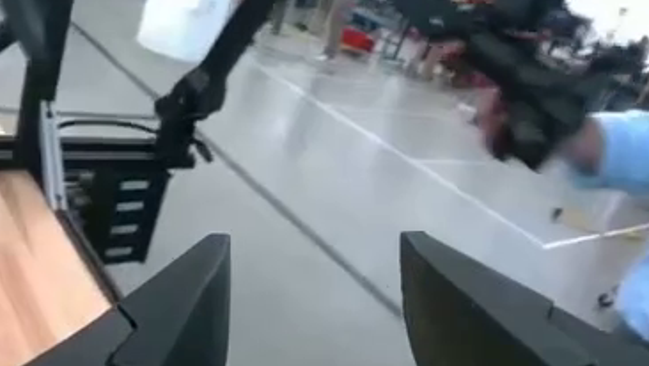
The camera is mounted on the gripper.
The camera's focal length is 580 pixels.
Tell me the distance from the viewpoint to the point at (359, 210).
~277 cm

The point at (390, 217) closer than the point at (451, 343)? Return a boolean.
false

Please compute the straight-line distance between the point at (178, 292) and the point at (451, 343).
~4 cm

Distance between the point at (390, 217) and the point at (204, 205) please
~96 cm

Depth of the point at (266, 173) minus depth of the point at (178, 292)?
~268 cm

